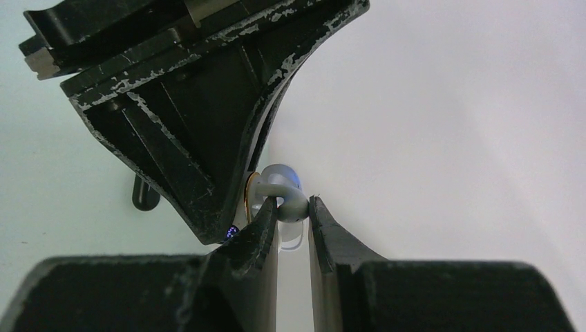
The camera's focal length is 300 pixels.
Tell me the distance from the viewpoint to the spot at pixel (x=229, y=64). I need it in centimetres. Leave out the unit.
9.7
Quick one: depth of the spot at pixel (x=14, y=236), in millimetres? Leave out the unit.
300
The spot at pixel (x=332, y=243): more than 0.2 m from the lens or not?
nope
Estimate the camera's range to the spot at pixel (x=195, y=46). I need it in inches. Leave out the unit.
3.4
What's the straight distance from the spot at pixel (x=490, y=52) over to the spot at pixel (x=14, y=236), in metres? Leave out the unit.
0.748
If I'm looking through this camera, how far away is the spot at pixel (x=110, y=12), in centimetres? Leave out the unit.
8.3
